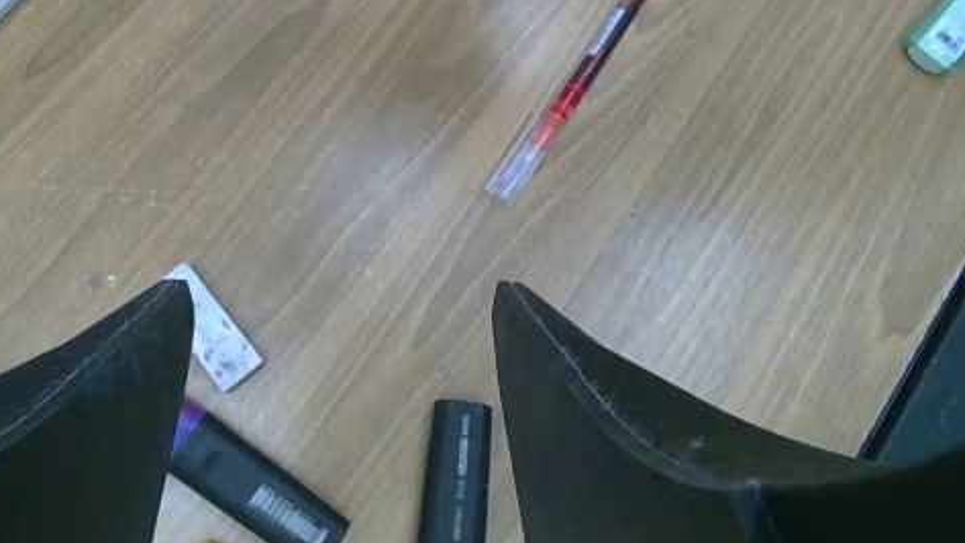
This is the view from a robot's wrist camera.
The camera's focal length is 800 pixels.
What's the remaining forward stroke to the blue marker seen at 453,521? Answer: approx. 2.3 cm
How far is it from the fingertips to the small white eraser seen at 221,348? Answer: approx. 19.3 cm
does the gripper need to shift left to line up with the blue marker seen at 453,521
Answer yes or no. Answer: no
